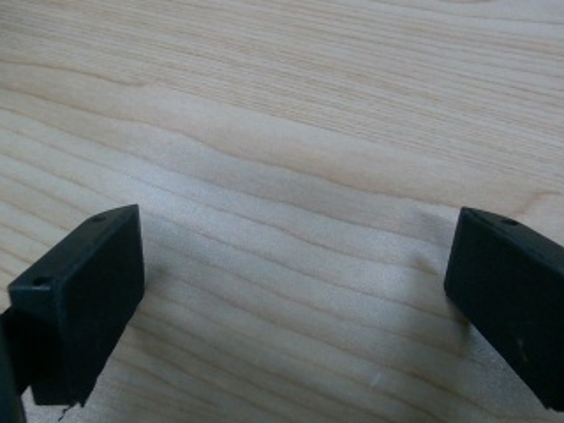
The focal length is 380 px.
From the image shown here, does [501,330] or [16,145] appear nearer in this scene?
[501,330]

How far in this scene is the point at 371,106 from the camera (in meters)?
0.132

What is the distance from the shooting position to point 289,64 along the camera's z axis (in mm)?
140

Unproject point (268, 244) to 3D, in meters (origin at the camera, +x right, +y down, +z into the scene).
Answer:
(-0.004, 0.009, 0.107)

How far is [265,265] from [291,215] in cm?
1.7

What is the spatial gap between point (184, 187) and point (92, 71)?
0.062 metres

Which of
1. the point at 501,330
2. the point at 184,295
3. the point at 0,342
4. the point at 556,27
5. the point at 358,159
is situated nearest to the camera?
the point at 0,342

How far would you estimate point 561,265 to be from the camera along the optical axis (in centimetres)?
6.5

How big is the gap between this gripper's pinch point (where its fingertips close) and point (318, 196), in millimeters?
14

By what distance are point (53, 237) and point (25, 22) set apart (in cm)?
10.0

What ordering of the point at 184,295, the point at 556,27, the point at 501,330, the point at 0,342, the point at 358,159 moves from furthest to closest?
the point at 556,27 → the point at 358,159 → the point at 184,295 → the point at 501,330 → the point at 0,342

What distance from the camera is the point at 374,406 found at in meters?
0.089

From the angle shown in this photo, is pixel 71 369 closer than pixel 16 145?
Yes

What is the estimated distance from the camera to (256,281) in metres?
0.102

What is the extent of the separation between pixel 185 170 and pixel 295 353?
6.2cm

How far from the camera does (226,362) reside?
0.092 meters

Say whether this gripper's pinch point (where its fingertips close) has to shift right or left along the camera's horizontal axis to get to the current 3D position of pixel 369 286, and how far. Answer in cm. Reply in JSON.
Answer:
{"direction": "right", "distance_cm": 2.2}

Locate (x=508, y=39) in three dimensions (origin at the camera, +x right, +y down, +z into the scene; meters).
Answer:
(0.086, -0.066, 0.151)

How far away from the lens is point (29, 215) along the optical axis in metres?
0.107

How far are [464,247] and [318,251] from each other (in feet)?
0.120

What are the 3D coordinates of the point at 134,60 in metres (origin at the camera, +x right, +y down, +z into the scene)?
(-0.054, -0.056, 0.137)

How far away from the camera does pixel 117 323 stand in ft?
0.245

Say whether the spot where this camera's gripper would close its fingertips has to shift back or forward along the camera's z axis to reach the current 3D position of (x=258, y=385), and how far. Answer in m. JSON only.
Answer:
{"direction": "back", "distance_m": 0.023}

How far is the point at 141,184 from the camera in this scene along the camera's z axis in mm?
113

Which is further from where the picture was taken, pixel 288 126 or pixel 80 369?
pixel 288 126

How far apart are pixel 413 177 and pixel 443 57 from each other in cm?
5.7

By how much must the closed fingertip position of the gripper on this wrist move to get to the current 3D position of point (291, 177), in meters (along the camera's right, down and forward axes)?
(0.002, -0.017, 0.005)
